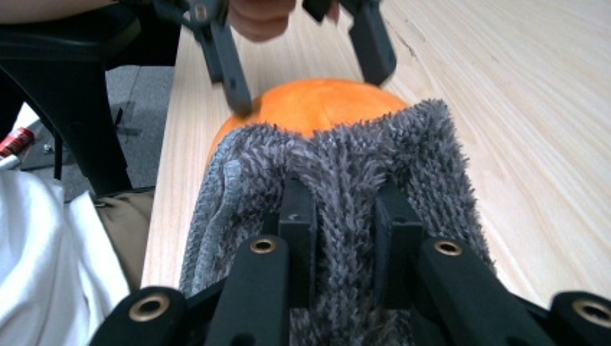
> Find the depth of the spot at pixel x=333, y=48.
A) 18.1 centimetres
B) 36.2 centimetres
B)
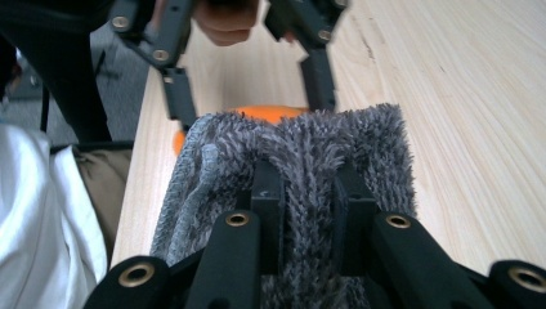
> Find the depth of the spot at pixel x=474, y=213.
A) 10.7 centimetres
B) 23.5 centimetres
B)
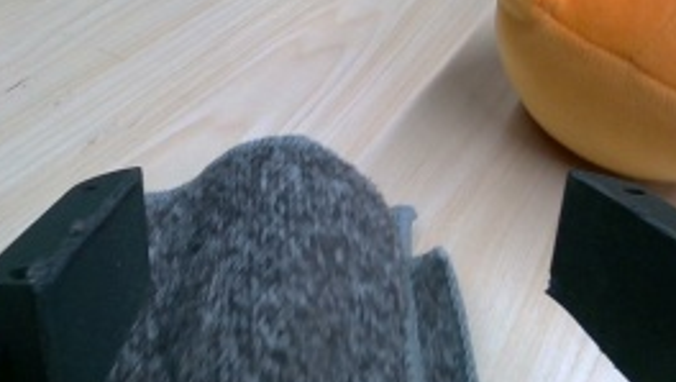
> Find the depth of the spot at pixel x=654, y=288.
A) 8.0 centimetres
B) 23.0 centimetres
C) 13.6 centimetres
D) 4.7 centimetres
A)
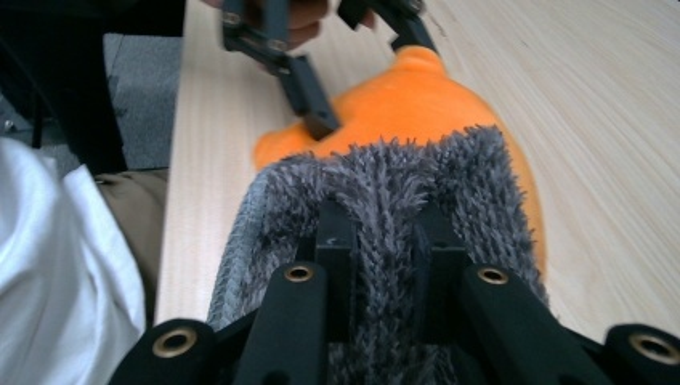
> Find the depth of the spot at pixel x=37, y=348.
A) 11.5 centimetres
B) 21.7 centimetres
B)
